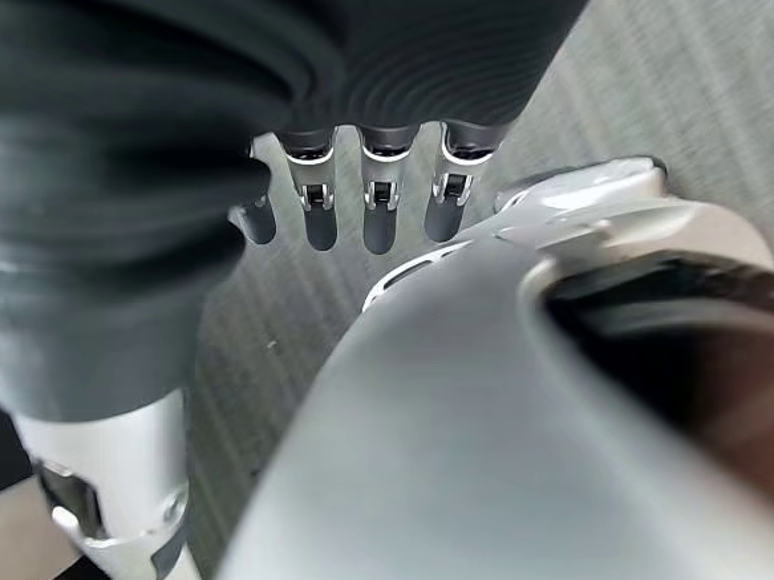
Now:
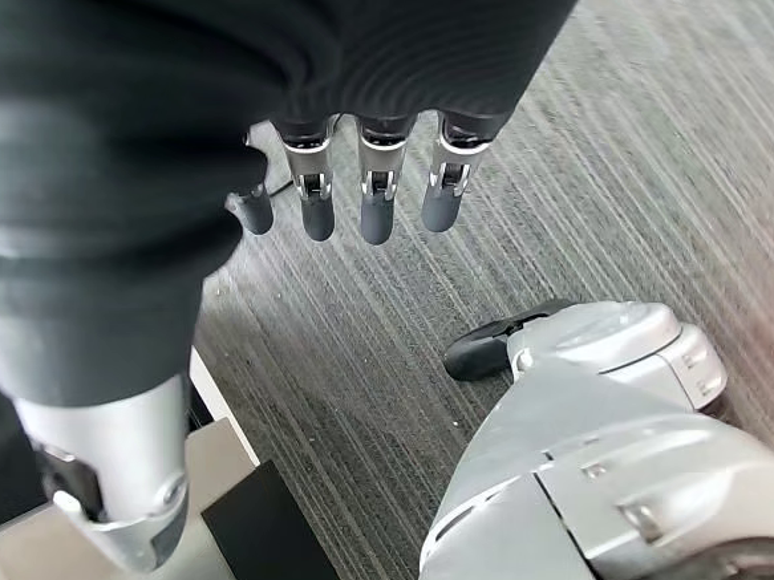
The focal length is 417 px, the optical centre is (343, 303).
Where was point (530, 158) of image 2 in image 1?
hidden
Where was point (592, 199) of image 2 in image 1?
hidden
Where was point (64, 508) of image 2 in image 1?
on the gripper
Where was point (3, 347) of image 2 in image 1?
on the gripper
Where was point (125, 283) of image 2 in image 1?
on the gripper
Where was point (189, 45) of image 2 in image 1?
on the gripper
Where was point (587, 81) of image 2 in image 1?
hidden
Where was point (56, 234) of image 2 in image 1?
on the gripper
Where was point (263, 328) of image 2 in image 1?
hidden
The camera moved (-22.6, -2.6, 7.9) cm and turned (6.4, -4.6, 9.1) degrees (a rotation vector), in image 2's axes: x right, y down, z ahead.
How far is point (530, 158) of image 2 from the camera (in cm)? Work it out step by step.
Same point in image 1: hidden, so can't triangulate
Depth ≈ 56.7 cm
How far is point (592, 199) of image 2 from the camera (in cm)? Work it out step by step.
Same point in image 1: hidden, so can't triangulate
Depth ≈ 54.9 cm
